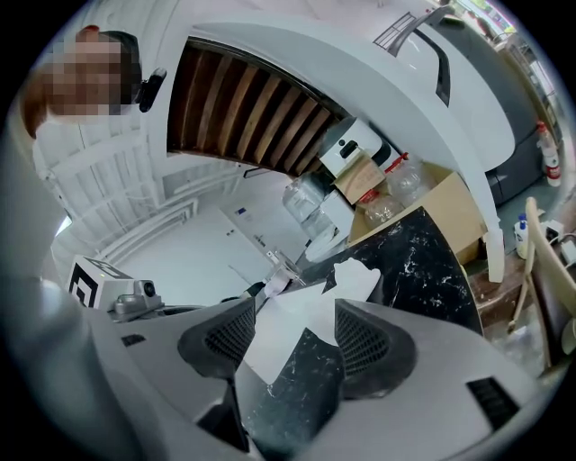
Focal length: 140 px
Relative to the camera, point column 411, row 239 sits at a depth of 0.22 m.
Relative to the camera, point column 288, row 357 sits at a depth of 0.22 m.
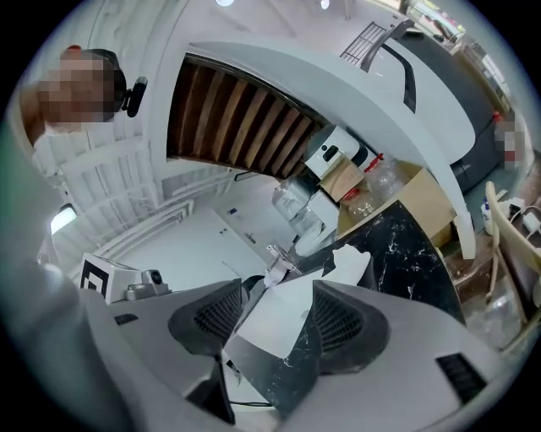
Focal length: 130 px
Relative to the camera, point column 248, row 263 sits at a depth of 2.57 m.
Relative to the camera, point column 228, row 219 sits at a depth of 2.93 m.
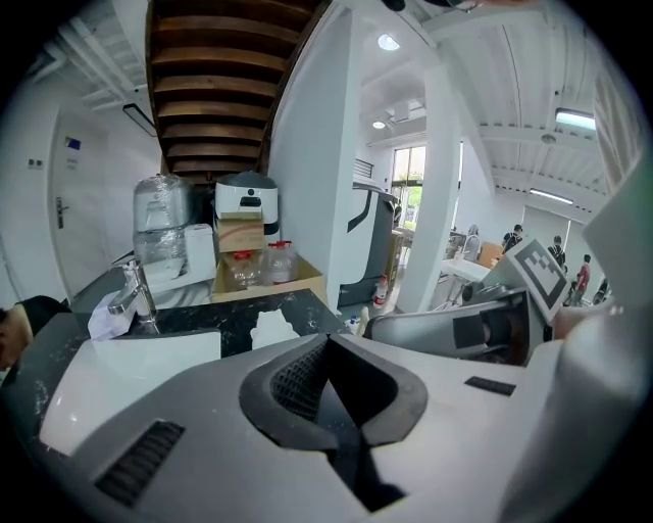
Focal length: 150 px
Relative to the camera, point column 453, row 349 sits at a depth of 0.07 m.
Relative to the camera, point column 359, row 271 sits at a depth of 1.30 m.
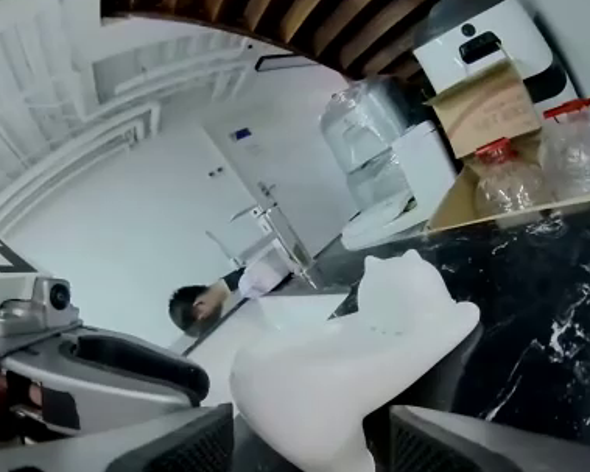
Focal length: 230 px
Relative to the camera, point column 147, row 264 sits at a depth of 2.09 m.
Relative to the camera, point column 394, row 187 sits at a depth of 1.39 m.
